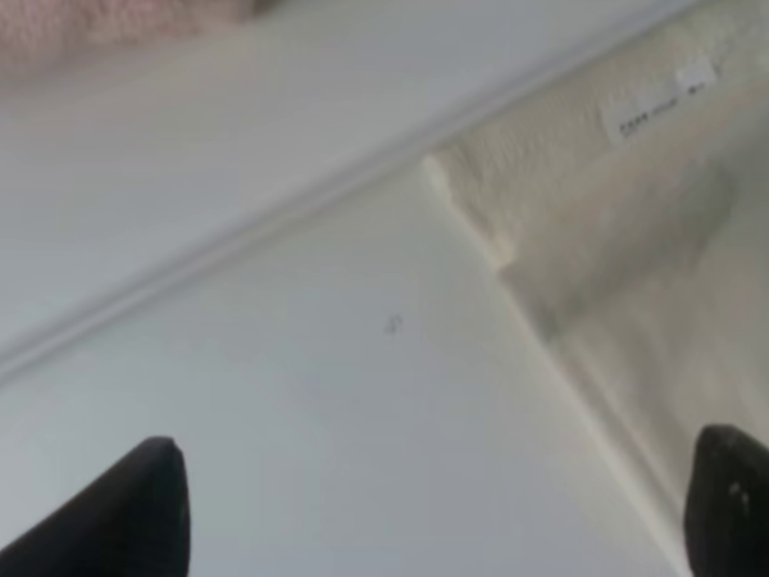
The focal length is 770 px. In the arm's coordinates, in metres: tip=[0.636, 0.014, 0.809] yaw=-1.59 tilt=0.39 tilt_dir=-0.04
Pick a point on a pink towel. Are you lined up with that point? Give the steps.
Pink towel: pixel (95, 7)
Where the gripper would land: (419, 392)
Offset right in the image ≈ -0.063 m
Offset up in the image ≈ 0.080 m
Image right, in the arm's axes = (cos(yaw), sin(yaw)) = (cos(-1.59), sin(-1.59)) = (-0.019, -1.000)
Image up, in the arm's axes = (-sin(yaw), cos(yaw)) = (1.000, -0.019)
Move = offset right * image right + offset up * image up = -0.063 * (-0.019, -1.000) + 0.080 * (1.000, -0.019) = (0.081, 0.061) m
Target = tip + move = (0.636, 0.014) + (0.081, 0.061) = (0.717, 0.075) m
Distance to move = sqrt(0.081^2 + 0.061^2) = 0.101 m
Lined up (within 0.02 m)? 0.101 >= 0.02, so no
